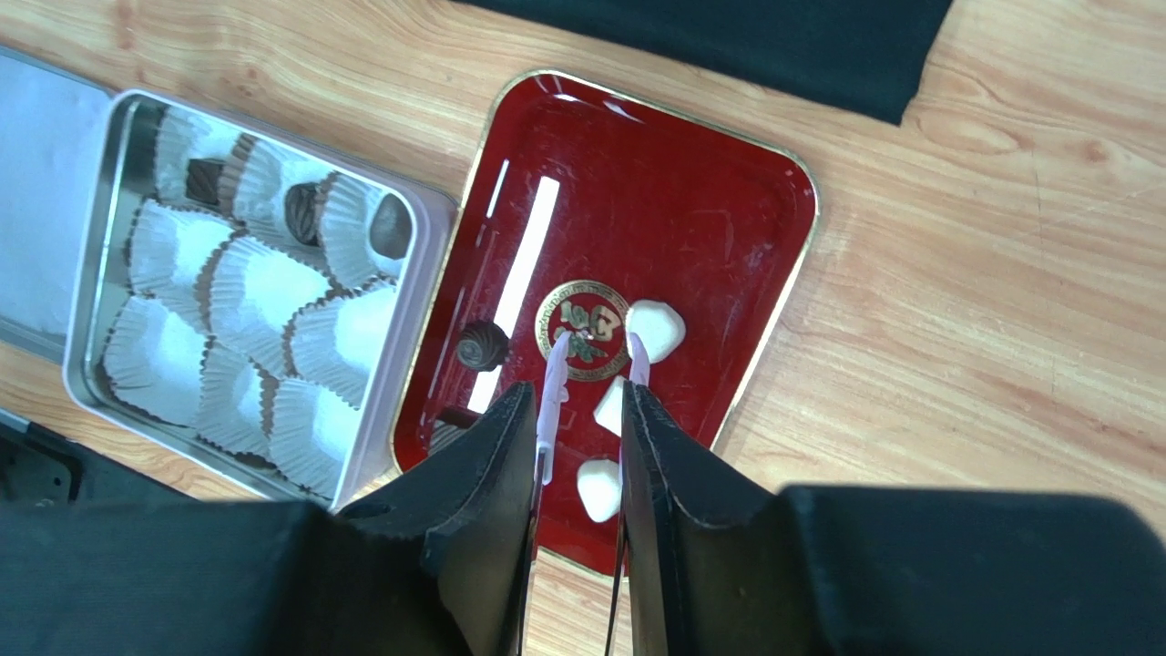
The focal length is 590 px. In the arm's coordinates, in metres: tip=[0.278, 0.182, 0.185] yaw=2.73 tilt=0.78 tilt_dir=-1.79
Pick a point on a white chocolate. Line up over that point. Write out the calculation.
White chocolate: pixel (656, 329)
Spot straight below the gripper: (636, 322)
Gap right in the picture ≈ 0.011 m
Gap up in the picture ≈ -0.003 m
Picture right, in the arm's axes = (cos(yaw), sin(yaw)) = (cos(2.73), sin(2.73)) = (-0.916, 0.400)
Picture up, in the arm's axes = (-sin(yaw), cos(yaw)) = (-0.400, -0.916)
Move = gap right * picture right + gap up * picture up = 0.011 * (-0.916, 0.400) + (-0.003) * (-0.400, -0.916) = (-0.009, 0.007) m
Goal = tip + move = (0.278, 0.182) + (-0.009, 0.007) = (0.269, 0.189) m
Length of the move = sqrt((-0.009)^2 + 0.007^2) = 0.011 m
Lined up already (within 0.02 m)? 0.011 < 0.02, so yes
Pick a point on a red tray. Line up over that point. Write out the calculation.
Red tray: pixel (739, 177)
Spot straight below the gripper: (636, 322)
Gap right in the picture ≈ 0.050 m
Gap up in the picture ≈ 0.073 m
Picture right, in the arm's axes = (cos(yaw), sin(yaw)) = (cos(2.73), sin(2.73)) = (-0.916, 0.400)
Picture up, in the arm's axes = (-sin(yaw), cos(yaw)) = (-0.400, -0.916)
Move = gap right * picture right + gap up * picture up = 0.050 * (-0.916, 0.400) + 0.073 * (-0.400, -0.916) = (-0.075, -0.047) m
Goal = tip + move = (0.278, 0.182) + (-0.075, -0.047) = (0.203, 0.135) m
Length of the move = sqrt((-0.075)^2 + (-0.047)^2) = 0.089 m
Lined up already (within 0.02 m)? 0.089 >= 0.02, so no
